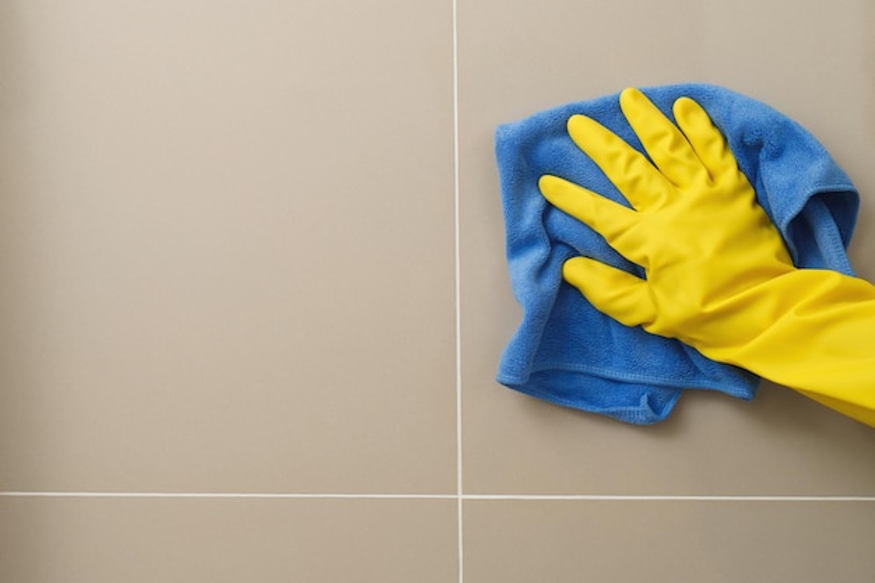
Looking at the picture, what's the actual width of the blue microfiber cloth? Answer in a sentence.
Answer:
The true width of the blue microfiber cloth is 26.5 centimeters.
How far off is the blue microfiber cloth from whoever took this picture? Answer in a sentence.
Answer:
The distance from the camera to the blue microfiber cloth is 96.9 centimeters.
